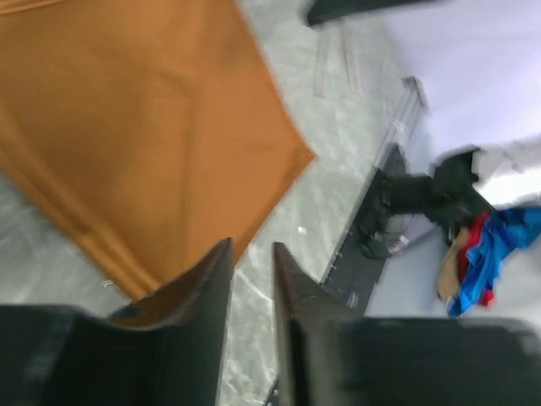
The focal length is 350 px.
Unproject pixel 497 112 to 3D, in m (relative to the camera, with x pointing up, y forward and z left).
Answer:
(0.174, 0.682, -0.436)

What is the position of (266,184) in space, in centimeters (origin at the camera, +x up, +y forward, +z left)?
(1.8, 34.6, 0.4)

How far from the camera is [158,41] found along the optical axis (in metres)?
0.26

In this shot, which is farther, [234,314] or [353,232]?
[353,232]

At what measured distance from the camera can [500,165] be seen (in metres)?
0.42

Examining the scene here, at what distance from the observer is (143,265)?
0.787 ft

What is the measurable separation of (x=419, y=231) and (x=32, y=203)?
0.65 m

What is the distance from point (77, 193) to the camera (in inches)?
8.27

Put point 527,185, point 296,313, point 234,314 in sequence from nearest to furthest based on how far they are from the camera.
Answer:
point 296,313
point 234,314
point 527,185

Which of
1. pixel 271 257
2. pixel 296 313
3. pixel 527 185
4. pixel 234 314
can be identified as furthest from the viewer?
pixel 527 185

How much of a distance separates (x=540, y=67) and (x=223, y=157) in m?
0.60

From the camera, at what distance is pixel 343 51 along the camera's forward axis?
1.588 ft

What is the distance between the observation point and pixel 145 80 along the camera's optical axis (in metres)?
0.25

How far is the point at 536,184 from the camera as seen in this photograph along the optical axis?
40.1cm

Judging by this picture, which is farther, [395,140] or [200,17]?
[395,140]

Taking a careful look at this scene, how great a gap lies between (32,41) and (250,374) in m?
0.31

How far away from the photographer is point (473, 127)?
2.380 ft

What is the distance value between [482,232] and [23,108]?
90.7 centimetres

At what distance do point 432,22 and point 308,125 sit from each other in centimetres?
38.4

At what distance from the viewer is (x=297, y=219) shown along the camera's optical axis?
389 mm

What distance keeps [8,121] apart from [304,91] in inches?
11.73

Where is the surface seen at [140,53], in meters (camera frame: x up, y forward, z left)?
(0.106, 0.249, 0.092)

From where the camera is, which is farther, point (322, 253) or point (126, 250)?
point (322, 253)
